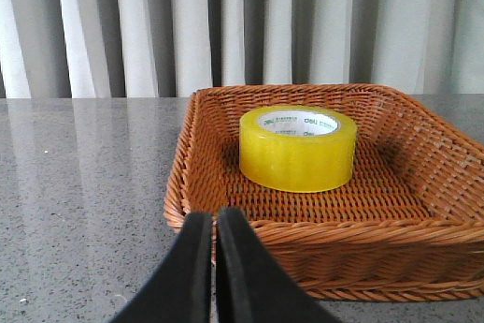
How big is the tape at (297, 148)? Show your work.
Real size ≈ 10.6 cm
Opposite edges: (239, 148), (353, 148)
Size in pixels = 353 - 239 = 114 px
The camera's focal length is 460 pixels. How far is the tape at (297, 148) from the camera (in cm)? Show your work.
Depth = focal length · real size / size in pixels = 460 · 10.6 / 114 = 42.8 cm
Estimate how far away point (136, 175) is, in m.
0.482
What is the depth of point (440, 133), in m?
0.404
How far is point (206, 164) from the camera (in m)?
0.406
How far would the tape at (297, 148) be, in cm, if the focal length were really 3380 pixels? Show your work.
Depth = focal length · real size / size in pixels = 3380 · 10.6 / 114 = 314.3 cm
